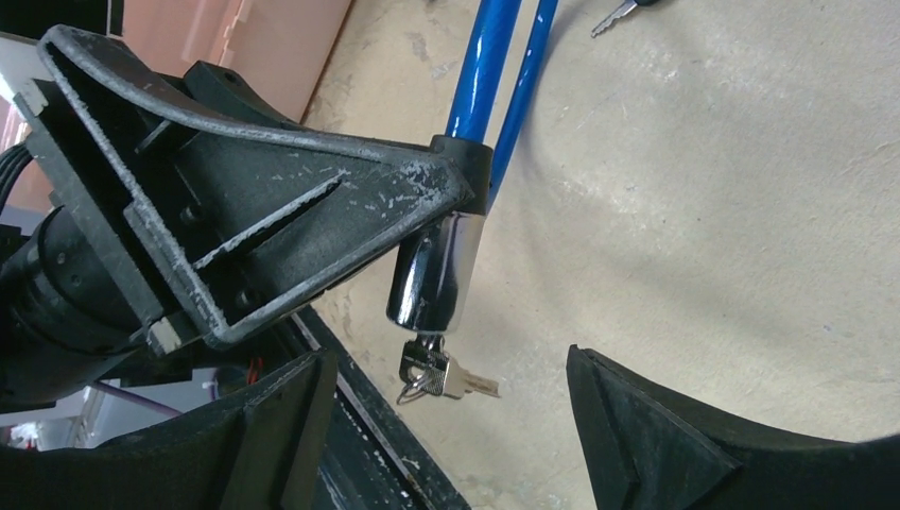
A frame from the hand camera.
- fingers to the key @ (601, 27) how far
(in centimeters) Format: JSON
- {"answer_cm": 25.3}
